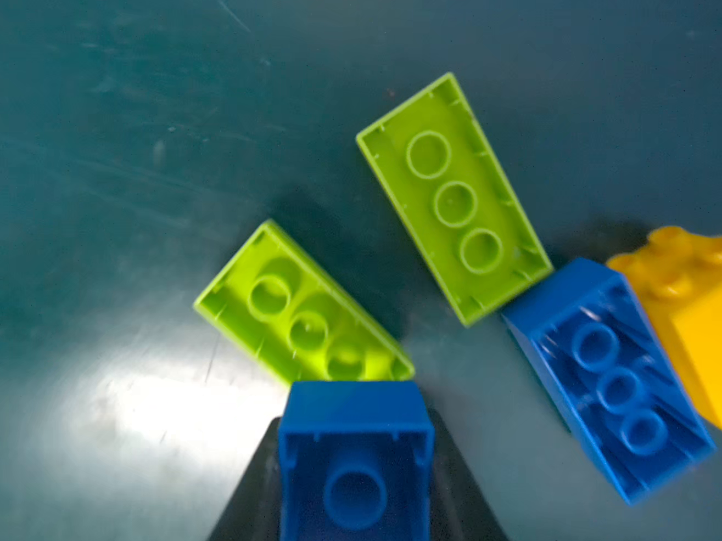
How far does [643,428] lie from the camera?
12.6 centimetres

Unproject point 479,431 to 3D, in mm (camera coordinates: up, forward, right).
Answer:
(-55, 145, 43)

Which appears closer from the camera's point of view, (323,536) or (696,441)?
(323,536)

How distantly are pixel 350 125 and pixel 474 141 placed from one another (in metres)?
0.038

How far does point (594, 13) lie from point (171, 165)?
14.2cm

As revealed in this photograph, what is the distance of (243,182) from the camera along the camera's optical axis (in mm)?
116

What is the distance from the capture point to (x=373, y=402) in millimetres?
84

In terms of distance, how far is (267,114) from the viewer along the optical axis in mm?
112

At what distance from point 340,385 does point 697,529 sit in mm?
174

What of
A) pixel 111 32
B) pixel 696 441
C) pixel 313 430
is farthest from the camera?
pixel 696 441

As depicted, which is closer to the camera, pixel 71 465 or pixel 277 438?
pixel 277 438

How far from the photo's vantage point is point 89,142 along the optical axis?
0.357 feet

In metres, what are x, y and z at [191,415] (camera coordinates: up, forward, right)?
(-0.047, 0.134, -0.060)

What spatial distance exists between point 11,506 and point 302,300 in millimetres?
129

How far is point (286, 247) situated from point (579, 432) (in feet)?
0.358

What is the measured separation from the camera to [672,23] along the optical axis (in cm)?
11.6

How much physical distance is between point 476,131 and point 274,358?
0.088m

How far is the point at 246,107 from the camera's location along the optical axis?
110mm

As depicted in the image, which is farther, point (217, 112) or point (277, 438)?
point (217, 112)

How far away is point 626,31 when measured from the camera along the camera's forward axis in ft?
0.377

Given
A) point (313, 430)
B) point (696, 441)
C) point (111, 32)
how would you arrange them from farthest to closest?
point (696, 441), point (111, 32), point (313, 430)

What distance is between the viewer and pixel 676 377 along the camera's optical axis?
0.378 feet

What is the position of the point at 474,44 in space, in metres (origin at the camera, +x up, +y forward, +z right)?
(0.067, 0.112, 0.036)
